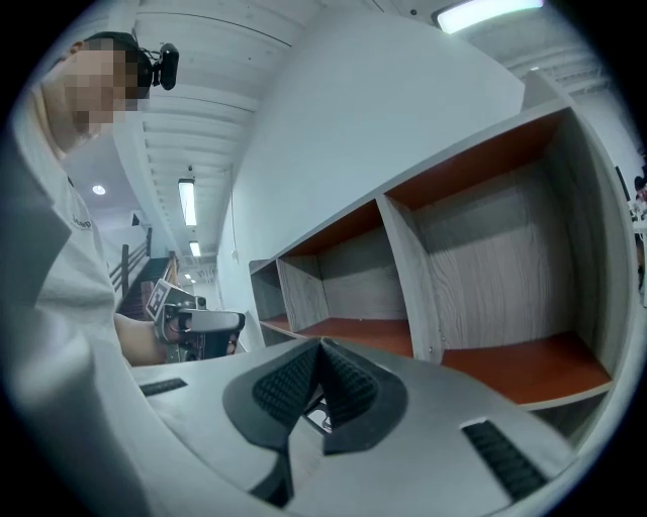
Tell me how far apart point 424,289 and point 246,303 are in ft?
4.829

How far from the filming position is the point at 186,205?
5.229 ft

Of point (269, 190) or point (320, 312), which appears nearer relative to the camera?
point (320, 312)

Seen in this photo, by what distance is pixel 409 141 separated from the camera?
9.28 inches

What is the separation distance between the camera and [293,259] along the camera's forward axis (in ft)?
1.365

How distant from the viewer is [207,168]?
154.2 cm

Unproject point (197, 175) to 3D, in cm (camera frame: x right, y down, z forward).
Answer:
(-169.4, -110.9, 157.1)

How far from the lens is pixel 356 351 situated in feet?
0.282

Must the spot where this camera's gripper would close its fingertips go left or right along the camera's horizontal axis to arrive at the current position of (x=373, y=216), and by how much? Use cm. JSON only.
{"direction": "right", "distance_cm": 9.0}

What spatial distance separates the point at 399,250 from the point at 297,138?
624 mm

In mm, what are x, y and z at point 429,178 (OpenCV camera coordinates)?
(123, -91, 143)

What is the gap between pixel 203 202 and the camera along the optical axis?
6.991 feet

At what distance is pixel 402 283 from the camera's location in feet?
0.510

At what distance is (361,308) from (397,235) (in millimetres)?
249

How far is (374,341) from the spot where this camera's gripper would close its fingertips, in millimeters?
185

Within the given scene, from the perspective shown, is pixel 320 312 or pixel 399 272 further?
pixel 320 312

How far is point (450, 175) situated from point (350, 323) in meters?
0.347

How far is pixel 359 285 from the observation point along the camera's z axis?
0.360 m

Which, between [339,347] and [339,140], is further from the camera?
[339,140]

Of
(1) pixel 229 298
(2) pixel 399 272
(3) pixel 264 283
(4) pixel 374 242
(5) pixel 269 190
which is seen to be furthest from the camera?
(1) pixel 229 298

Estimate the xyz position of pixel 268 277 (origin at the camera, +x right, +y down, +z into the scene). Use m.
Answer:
(-0.241, 0.090, 0.650)

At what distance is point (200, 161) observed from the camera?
1.393 meters

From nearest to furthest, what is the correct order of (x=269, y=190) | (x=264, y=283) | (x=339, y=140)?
(x=339, y=140) → (x=264, y=283) → (x=269, y=190)

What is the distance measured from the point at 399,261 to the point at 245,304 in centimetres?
152.6

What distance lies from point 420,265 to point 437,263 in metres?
0.074

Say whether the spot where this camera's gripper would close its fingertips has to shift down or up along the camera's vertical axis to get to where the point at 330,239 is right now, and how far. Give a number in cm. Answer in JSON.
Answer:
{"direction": "up", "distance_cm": 9.1}

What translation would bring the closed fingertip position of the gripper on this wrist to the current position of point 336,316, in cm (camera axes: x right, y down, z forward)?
(4.5, 11.9, 31.4)
